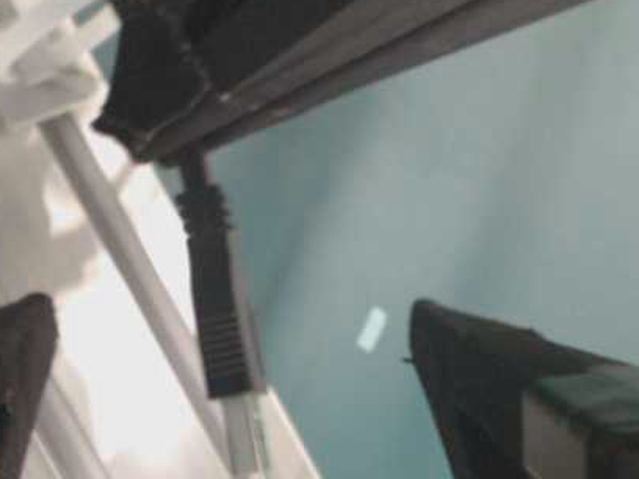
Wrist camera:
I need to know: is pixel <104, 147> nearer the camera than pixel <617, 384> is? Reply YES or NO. NO.
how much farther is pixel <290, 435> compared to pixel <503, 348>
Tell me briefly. It's 7.6 centimeters farther away.
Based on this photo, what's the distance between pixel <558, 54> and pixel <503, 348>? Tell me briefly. It comes to 21.7 centimeters.
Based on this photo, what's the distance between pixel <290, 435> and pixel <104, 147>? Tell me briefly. Approximately 7.0 centimeters.
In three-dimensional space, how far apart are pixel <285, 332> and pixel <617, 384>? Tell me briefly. Roughly 14.0 centimeters.
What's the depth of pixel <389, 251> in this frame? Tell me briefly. The camera is 26.7 centimeters from pixel <389, 251>.
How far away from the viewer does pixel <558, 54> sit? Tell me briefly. 32.5 centimeters or so.
